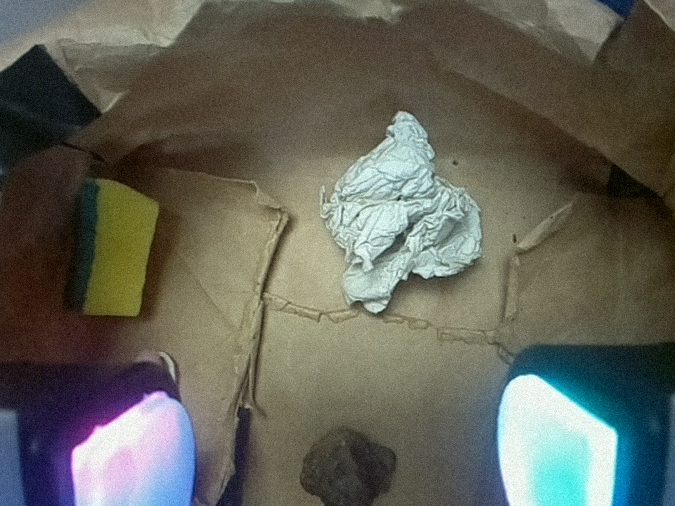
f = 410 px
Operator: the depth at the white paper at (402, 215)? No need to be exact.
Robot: 6 inches
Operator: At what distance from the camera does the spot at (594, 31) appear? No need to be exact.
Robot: 4 inches
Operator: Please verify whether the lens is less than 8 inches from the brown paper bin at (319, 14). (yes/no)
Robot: Yes
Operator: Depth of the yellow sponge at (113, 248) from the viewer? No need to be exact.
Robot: 6 inches
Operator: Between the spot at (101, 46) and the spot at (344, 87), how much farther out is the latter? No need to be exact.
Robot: 3 inches
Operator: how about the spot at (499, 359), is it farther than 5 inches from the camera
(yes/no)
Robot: Yes
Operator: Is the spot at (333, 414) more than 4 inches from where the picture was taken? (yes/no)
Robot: Yes
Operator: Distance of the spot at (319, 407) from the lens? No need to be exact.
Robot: 7 inches
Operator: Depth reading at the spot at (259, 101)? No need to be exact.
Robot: 7 inches
